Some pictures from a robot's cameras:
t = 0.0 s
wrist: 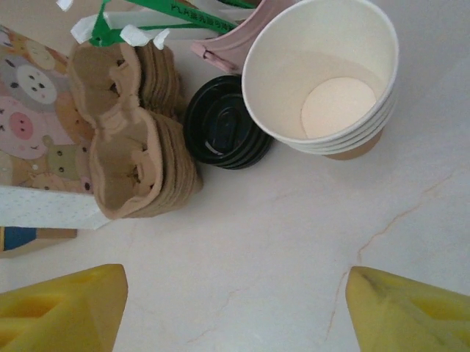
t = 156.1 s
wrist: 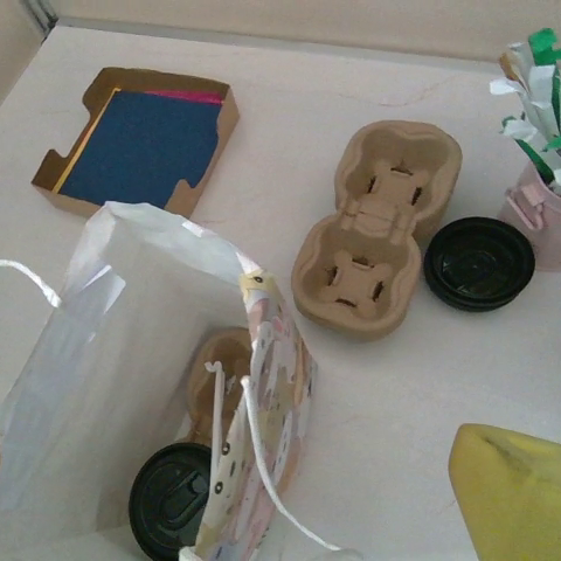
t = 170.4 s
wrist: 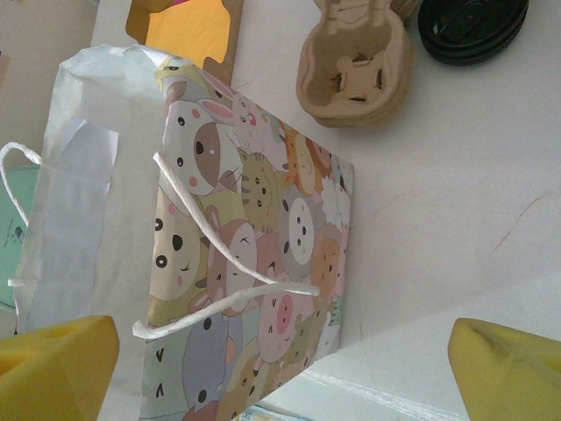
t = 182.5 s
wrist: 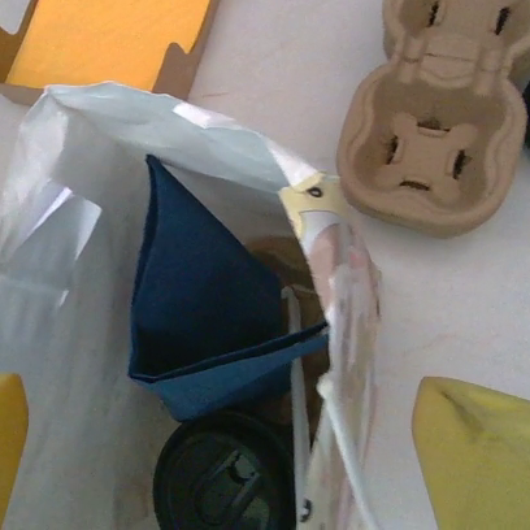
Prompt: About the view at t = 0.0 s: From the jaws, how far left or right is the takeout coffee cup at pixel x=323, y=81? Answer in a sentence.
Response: The side-to-side move that centers the gripper on the takeout coffee cup at pixel x=323, y=81 is 7.2 centimeters to the right.

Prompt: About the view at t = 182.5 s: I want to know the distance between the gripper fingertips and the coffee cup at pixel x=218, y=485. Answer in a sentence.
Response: The straight-line distance between the gripper tips and the coffee cup at pixel x=218, y=485 is 22.3 centimeters.

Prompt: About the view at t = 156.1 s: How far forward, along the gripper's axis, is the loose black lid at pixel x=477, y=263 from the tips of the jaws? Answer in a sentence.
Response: The forward distance from the fingertips along the approach axis to the loose black lid at pixel x=477, y=263 is 33.5 centimeters.

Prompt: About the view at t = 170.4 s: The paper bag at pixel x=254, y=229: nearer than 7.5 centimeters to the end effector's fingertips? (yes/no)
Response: No

